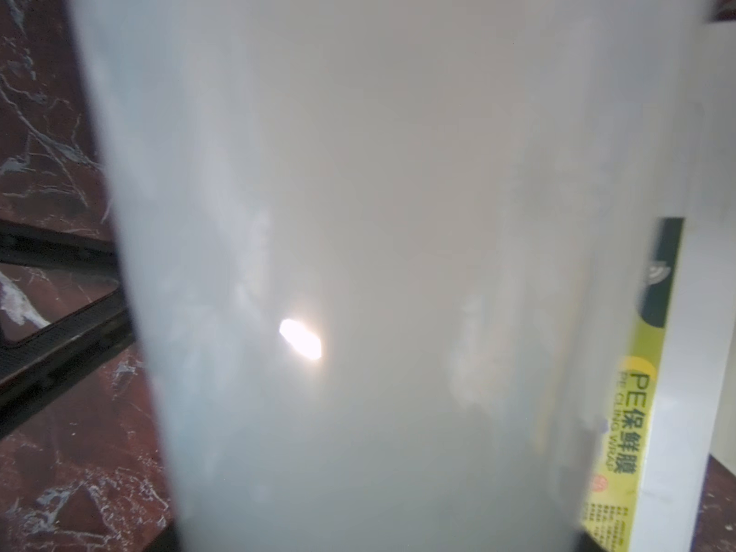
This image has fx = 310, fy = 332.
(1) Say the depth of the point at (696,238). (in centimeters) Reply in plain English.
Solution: Maybe 11 centimeters.
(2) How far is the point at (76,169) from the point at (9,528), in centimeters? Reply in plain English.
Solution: Just about 26 centimeters.
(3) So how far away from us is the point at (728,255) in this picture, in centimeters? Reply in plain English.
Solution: It's roughly 11 centimeters from the lens.
